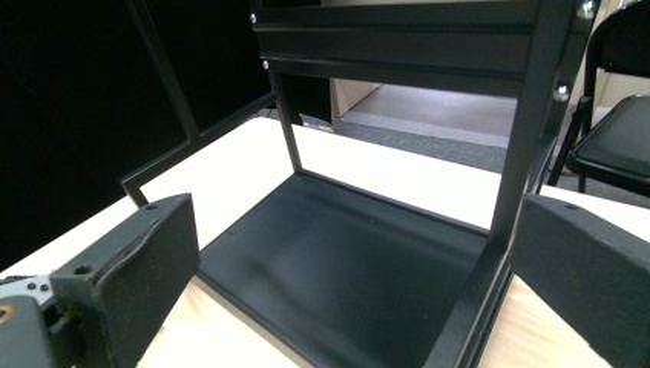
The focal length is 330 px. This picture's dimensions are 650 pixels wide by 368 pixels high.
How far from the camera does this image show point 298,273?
1.044 feet

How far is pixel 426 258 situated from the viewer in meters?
0.315

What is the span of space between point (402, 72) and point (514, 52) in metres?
0.083

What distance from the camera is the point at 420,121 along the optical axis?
2.041m

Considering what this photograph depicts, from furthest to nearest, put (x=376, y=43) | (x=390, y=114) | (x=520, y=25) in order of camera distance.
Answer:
(x=390, y=114) > (x=376, y=43) > (x=520, y=25)

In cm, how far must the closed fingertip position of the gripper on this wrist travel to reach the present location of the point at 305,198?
30.1

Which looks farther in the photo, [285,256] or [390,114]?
[390,114]

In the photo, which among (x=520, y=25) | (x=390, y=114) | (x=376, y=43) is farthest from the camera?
(x=390, y=114)

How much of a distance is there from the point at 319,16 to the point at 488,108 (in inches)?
79.39

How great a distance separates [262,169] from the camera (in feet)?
1.607

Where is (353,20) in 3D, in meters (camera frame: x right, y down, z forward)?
(0.023, -0.131, 0.267)

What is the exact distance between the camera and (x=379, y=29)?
0.256 metres

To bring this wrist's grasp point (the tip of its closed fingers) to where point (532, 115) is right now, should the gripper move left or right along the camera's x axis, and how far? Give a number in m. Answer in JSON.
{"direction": "right", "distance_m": 0.111}

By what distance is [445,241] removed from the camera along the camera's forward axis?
0.329 m

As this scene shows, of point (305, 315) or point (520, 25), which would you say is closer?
point (520, 25)

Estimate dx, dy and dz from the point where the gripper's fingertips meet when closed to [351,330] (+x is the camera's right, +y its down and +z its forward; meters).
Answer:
(0.013, 0.111, 0.153)

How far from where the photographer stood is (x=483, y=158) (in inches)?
63.89

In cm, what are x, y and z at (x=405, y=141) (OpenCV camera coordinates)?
(45.3, -23.5, 187.2)

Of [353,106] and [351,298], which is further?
[353,106]

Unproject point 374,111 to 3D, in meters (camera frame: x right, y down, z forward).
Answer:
(0.340, -0.494, 2.270)

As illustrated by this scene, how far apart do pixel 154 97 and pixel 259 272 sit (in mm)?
909

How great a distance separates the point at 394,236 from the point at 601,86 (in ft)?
5.108

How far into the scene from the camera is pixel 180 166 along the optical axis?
53.2 cm

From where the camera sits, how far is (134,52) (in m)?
0.949

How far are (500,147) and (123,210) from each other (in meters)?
1.697

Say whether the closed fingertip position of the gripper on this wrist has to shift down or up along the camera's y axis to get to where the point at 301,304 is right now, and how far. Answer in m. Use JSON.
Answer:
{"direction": "down", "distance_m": 0.099}

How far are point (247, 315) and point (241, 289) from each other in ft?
0.106
